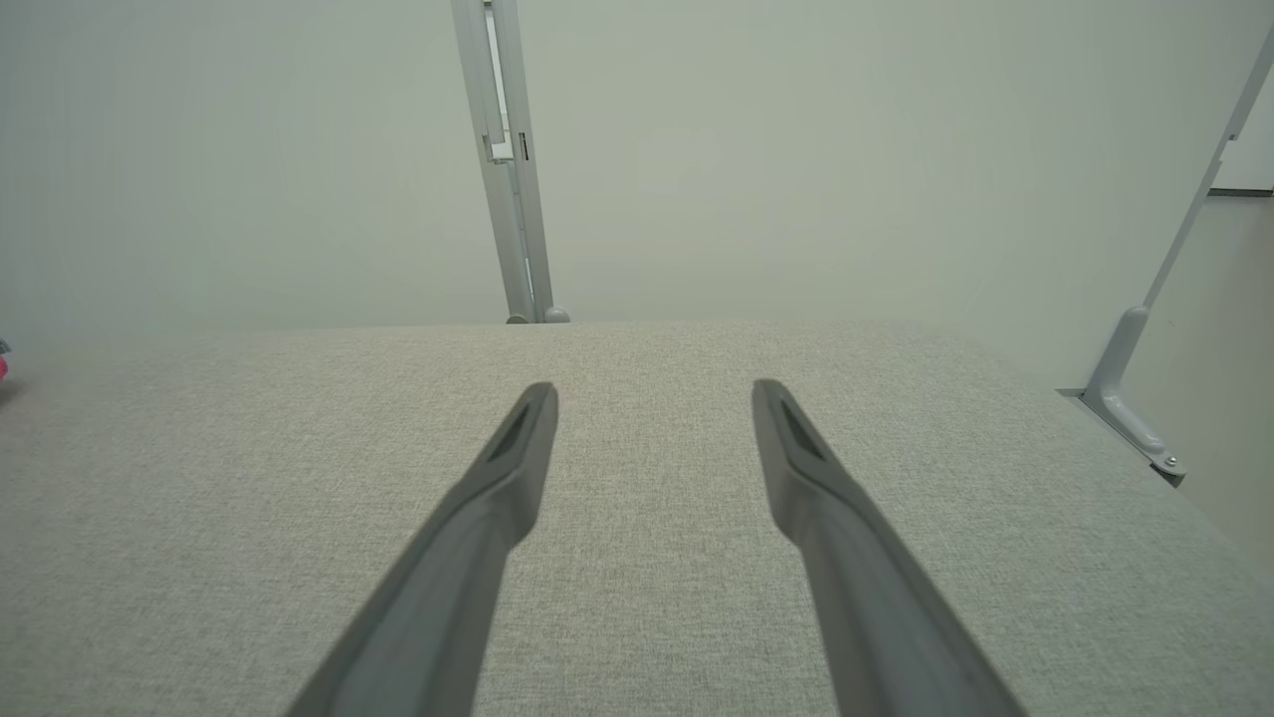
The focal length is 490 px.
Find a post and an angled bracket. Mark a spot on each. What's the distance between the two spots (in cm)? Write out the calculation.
Post: at (508, 179), depth ≈ 70.3 cm
Angled bracket: at (1114, 376), depth ≈ 83.5 cm
Difference in the image plane ≈ 107.0 cm
Depth difference = 83.5 - 70.3 = 13.2 cm
Straight-line distance = √(difference in the image plane² + depth difference²) = √(107.0² + 13.2²) = 107.8 cm
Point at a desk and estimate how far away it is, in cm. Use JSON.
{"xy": [199, 448], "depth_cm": 30.7}
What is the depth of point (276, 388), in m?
0.37
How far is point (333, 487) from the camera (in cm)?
27.6
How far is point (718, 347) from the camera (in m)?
0.42
